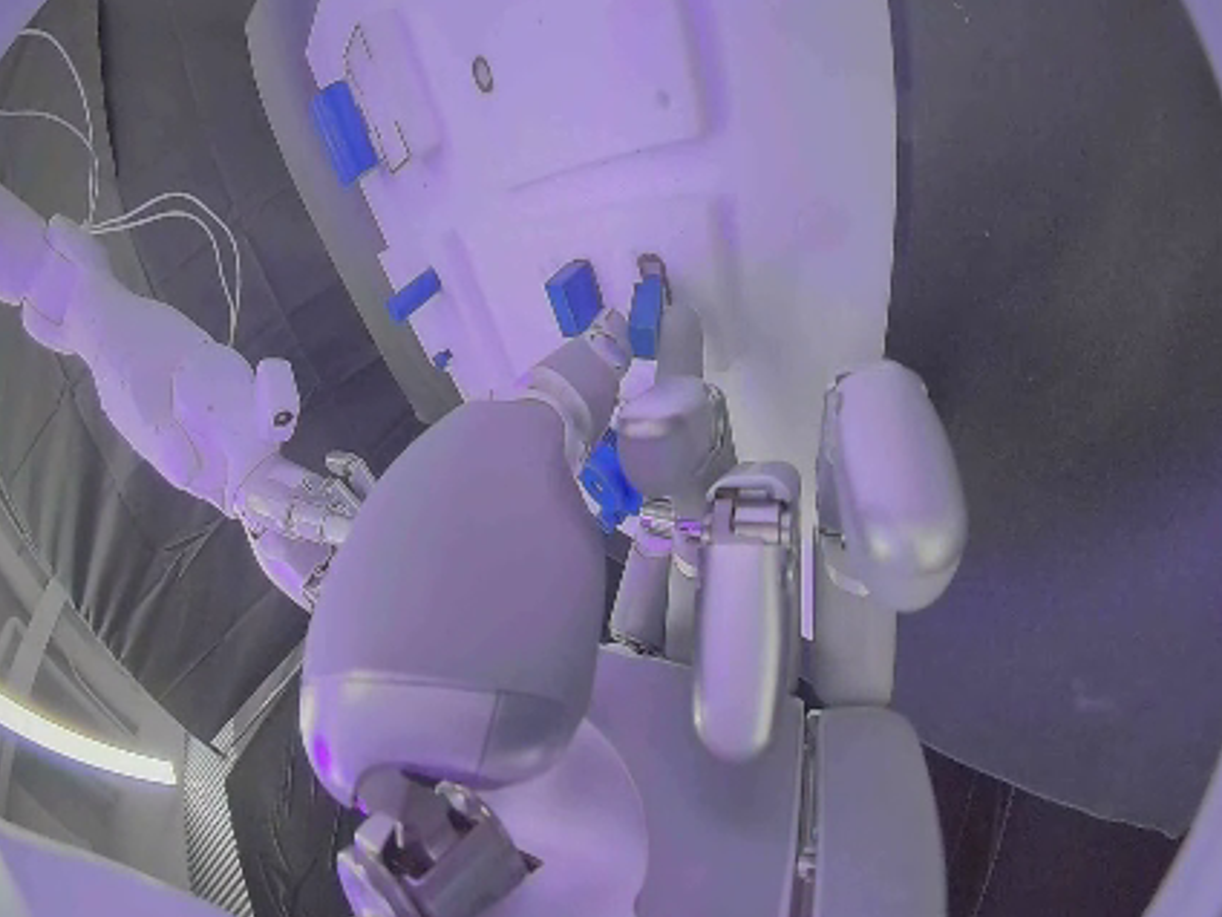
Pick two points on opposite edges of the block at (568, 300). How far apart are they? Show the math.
Physical size ≈ 2.2 cm
Opposite edges: (550, 307), (602, 288)
Size in the image = √((602 - 550)² + (307 - 288)²) = 55 px
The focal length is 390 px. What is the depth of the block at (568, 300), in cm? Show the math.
Distance from the camera = focal length · physical size / size in the image = 390 · 2.2 / 55 = 15.6 cm
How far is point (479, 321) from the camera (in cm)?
25.5
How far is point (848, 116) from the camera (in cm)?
7.1
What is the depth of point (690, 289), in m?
0.128
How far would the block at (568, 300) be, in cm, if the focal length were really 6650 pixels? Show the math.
Distance from the camera = focal length · physical size / size in the image = 6650 · 2.2 / 55 = 266.0 cm
